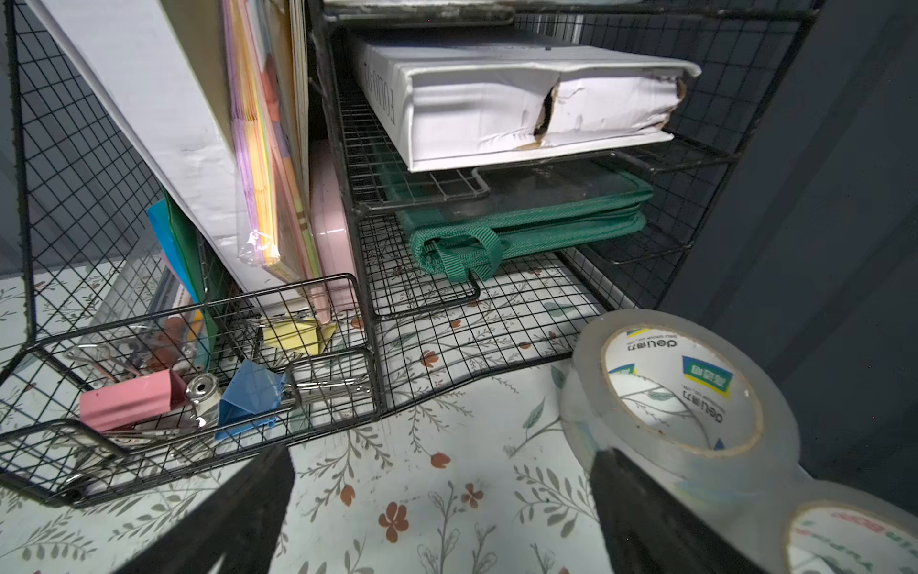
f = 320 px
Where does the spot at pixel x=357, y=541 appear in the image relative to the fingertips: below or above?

below

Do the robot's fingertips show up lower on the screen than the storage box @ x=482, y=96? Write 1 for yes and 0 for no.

1

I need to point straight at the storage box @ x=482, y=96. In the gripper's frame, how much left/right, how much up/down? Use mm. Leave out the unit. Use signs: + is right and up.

+17, +93

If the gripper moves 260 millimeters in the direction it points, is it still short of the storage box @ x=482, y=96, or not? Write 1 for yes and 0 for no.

0

